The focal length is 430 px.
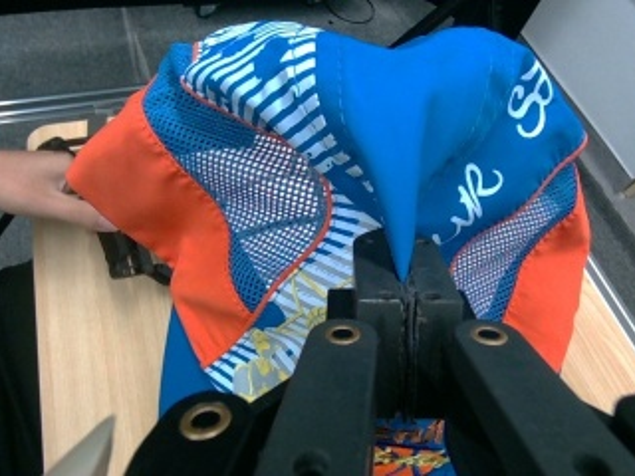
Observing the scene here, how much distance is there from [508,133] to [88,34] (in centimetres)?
174.2

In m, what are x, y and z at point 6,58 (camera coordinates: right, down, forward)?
(-0.957, -0.557, 1.416)

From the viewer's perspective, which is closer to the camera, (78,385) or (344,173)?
(344,173)

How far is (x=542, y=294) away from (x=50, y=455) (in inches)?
16.19

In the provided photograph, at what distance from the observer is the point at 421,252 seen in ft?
0.324

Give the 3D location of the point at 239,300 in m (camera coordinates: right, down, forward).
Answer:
(-0.026, 0.021, 0.146)

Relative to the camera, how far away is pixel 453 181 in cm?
12.4

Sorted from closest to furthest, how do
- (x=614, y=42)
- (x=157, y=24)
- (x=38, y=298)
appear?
(x=38, y=298), (x=614, y=42), (x=157, y=24)

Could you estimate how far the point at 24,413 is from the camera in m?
0.435

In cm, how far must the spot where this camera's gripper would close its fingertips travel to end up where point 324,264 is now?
2.4

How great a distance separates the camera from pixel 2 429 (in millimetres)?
422

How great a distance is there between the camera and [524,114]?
119mm

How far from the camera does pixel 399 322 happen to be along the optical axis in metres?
0.080

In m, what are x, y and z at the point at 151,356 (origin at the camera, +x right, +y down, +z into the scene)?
(-0.155, 0.111, 0.420)

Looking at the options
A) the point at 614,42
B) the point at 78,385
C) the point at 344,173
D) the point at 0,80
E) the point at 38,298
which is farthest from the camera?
the point at 0,80

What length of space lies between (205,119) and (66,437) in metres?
0.379

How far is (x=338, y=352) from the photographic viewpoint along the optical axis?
67mm

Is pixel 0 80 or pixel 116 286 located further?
pixel 0 80

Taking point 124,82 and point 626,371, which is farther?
point 124,82

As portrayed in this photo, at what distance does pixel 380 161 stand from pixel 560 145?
65mm

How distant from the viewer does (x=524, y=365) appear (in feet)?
0.199

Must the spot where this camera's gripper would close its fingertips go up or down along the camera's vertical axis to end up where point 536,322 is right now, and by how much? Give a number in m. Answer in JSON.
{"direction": "down", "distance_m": 0.024}

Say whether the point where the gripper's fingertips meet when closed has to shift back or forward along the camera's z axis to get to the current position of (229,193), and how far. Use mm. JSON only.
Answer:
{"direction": "forward", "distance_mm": 20}

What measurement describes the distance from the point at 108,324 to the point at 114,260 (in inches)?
2.95

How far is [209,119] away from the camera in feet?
0.386

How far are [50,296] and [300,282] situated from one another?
39.7 centimetres

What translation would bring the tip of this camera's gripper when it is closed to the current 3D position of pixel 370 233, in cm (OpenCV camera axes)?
(-0.4, -0.8, 0.6)
